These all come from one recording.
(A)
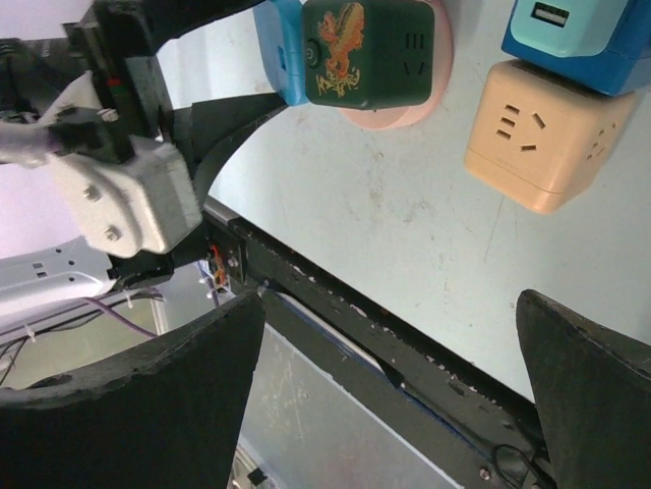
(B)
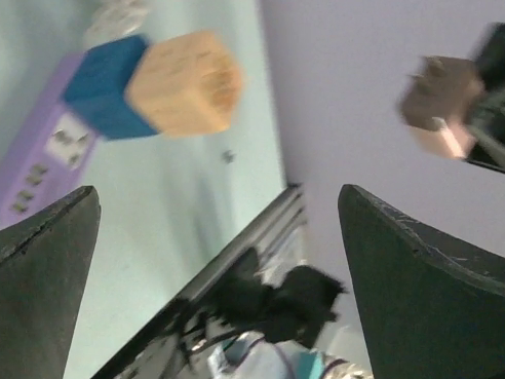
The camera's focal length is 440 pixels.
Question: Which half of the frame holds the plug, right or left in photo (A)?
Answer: right

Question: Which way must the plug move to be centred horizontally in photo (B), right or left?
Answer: left

